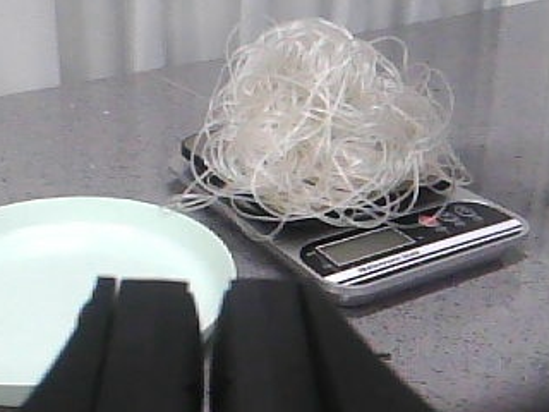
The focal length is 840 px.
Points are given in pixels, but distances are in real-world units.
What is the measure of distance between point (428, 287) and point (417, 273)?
0.050 ft

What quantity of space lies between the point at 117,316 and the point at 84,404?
0.020 m

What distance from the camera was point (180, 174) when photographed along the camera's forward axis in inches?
23.37

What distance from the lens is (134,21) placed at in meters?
0.845

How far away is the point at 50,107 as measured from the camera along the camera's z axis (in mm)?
749

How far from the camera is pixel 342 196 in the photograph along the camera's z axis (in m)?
0.497

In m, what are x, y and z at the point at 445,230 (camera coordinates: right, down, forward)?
(0.098, 0.014, 0.497)

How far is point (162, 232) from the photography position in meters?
0.507

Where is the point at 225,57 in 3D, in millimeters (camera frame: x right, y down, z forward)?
(-54, -164, 919)

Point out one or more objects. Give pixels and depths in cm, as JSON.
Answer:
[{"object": "vermicelli", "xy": [321, 127], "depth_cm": 49.2}, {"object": "plate", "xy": [47, 301], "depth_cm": 44.7}]

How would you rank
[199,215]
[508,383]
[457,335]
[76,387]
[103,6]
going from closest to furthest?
[76,387] → [508,383] → [457,335] → [199,215] → [103,6]

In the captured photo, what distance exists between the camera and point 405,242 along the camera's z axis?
0.483 metres

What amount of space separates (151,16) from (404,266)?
48.6 centimetres

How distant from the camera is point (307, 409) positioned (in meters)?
0.088

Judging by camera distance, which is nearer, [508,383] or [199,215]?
[508,383]

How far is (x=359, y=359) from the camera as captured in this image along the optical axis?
93 mm

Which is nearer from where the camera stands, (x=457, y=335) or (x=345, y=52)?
(x=457, y=335)
